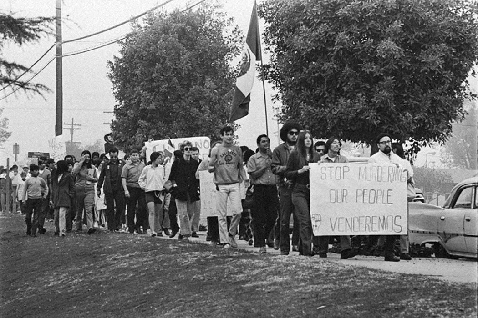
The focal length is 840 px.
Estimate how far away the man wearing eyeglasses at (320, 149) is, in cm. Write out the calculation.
Edges: (320, 140), (320, 156)
Physical span ≈ 24.5 cm
Span in the image = 156 - 140 = 16 px
Depth = focal length * physical span / span in the image = 840 * 24.5 / 16 = 1286.2 cm
